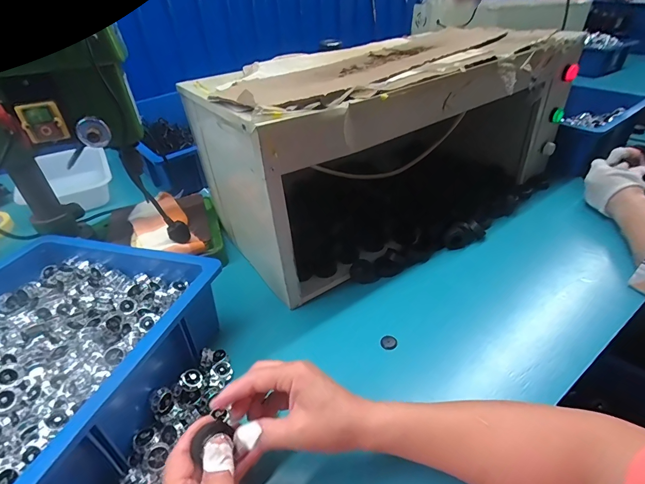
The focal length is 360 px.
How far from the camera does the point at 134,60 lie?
0.569m

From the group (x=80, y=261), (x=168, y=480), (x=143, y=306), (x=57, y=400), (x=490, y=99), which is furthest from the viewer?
(x=490, y=99)

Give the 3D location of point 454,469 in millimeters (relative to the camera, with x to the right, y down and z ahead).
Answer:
(114, 198, 309)

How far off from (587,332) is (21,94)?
830 millimetres

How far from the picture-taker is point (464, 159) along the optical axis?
0.852 meters

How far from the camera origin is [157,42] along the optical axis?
1.852ft

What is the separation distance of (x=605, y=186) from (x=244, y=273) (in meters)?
0.693

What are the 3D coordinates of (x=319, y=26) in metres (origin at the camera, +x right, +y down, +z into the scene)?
(-0.006, -0.409, 0.675)

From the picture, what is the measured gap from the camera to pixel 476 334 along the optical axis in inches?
18.67

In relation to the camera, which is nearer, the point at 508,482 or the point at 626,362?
the point at 508,482

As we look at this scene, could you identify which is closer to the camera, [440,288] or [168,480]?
[168,480]

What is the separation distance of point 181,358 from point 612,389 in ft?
2.431

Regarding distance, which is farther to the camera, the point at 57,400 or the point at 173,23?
the point at 173,23

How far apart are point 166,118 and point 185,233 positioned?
2.249ft

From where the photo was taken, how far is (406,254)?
602mm

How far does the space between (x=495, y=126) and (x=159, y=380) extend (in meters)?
0.753

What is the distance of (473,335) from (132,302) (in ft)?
1.518

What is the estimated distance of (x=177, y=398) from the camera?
411 millimetres

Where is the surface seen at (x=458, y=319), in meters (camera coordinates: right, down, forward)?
(0.190, 0.108, 0.496)

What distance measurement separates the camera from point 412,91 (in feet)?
1.597

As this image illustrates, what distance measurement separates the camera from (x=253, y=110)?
15.34 inches

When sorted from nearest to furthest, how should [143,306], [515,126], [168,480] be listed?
[168,480] < [143,306] < [515,126]

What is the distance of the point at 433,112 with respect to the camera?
21.03 inches
